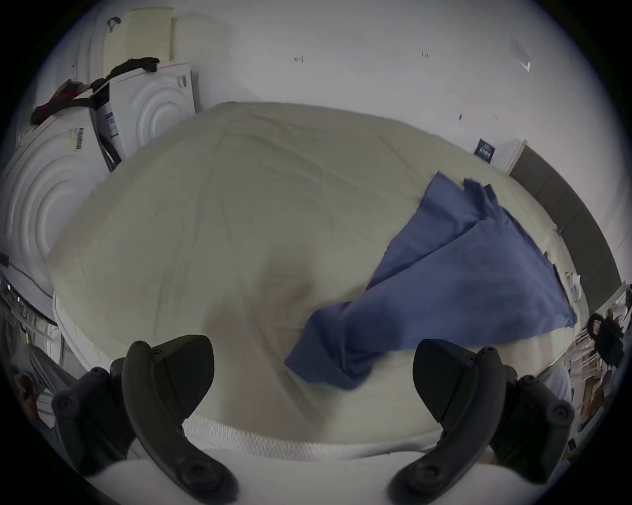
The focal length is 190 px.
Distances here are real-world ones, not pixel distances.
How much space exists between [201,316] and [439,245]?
0.289 meters

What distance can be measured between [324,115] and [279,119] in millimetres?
202

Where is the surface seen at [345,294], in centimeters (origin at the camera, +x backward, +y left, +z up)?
(-17.2, -2.7, -3.9)

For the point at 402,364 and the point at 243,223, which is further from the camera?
the point at 243,223

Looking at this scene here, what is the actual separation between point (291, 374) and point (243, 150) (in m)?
0.390

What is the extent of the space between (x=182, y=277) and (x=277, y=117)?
0.574 m

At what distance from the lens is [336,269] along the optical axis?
0.615 ft

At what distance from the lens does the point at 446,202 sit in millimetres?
288

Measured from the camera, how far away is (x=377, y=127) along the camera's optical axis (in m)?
0.553

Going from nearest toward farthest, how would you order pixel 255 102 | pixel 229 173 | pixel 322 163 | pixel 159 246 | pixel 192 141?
pixel 159 246 → pixel 229 173 → pixel 322 163 → pixel 192 141 → pixel 255 102

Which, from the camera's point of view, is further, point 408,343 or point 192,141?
point 192,141

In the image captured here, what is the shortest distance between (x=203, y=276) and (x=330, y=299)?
0.424 feet

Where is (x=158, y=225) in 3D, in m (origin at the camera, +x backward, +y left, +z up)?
(-0.201, 0.223, 0.039)

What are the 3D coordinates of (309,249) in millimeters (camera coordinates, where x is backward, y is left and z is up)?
(-200, 7, 5)

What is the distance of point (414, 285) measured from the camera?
174 mm

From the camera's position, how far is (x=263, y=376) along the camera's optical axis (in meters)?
0.123

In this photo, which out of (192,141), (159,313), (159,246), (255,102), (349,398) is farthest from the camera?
(255,102)

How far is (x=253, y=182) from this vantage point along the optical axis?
0.261m

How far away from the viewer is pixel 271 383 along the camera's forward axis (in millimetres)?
120

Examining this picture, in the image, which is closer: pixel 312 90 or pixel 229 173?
pixel 229 173

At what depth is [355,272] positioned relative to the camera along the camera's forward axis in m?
0.187

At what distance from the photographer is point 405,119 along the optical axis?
2.646ft

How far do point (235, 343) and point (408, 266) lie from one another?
191 millimetres
